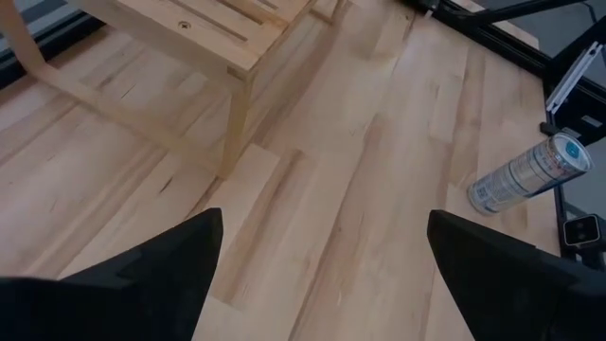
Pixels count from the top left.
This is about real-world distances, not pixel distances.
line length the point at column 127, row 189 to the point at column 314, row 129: 23.8 cm
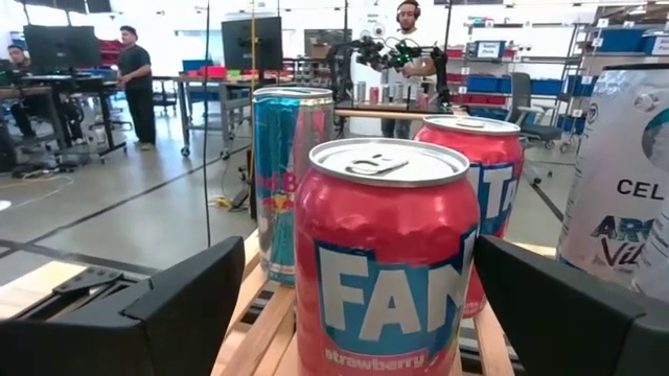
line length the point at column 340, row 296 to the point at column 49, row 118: 510.7 cm
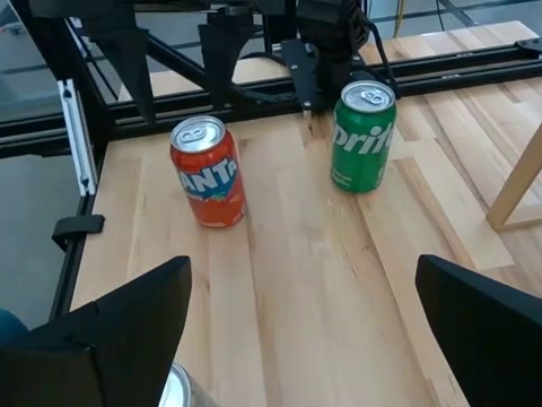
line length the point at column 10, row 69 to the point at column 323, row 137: 289.2 cm
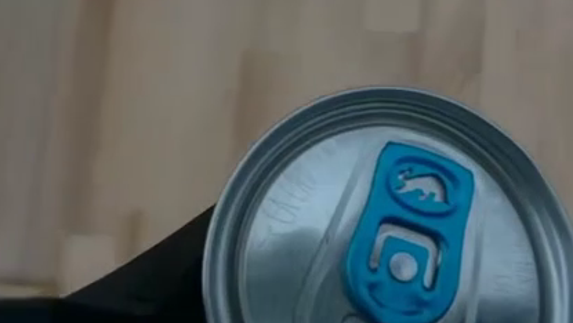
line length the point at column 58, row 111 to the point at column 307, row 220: 37.0 cm
